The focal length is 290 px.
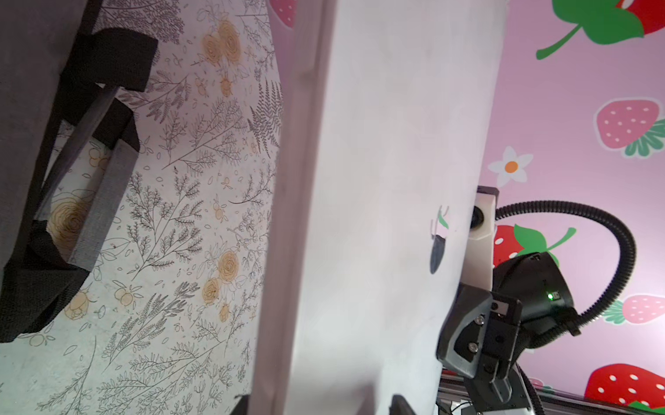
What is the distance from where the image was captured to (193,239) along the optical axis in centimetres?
31.3

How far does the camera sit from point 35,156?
0.16 m

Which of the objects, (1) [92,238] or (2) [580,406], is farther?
(2) [580,406]

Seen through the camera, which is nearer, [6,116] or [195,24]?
[6,116]

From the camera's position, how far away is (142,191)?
261 mm

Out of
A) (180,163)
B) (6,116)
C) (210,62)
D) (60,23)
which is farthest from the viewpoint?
(210,62)

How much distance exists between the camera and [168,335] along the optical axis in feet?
0.91

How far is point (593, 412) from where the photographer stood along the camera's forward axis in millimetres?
609

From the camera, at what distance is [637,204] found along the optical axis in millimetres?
472

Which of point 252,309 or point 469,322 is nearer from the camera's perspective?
point 469,322

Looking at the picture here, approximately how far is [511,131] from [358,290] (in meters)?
0.54

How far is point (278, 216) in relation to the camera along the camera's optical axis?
0.05 meters

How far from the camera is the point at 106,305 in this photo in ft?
0.74

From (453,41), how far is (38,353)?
28.5 cm

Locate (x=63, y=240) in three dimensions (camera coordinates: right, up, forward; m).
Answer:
(-0.187, -0.022, 0.200)

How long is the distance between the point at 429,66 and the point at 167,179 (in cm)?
27.4

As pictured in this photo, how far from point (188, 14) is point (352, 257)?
355mm

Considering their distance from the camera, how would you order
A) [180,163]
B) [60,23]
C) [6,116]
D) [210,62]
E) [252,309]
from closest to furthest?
[6,116] < [60,23] < [180,163] < [210,62] < [252,309]

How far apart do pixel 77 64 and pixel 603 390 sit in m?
0.95

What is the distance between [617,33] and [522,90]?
0.11 m

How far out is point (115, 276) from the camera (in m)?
0.23

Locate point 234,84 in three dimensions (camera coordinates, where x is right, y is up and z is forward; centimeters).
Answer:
(-12.4, 14.3, 38.6)

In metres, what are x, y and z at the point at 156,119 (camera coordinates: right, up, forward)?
(-0.162, 0.075, 0.277)
